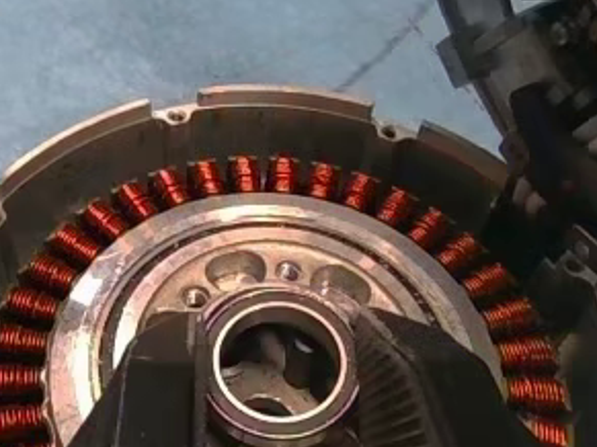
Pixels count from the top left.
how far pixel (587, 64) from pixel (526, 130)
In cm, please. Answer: Approx. 1.3 centimeters
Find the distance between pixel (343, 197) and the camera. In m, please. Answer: Approx. 0.132 meters
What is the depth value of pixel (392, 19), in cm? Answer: Approx. 20.4 centimeters
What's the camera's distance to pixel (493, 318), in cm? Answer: Approx. 11.9 centimeters
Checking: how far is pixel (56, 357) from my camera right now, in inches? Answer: Approx. 4.1 inches
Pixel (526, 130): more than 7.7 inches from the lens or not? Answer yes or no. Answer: No
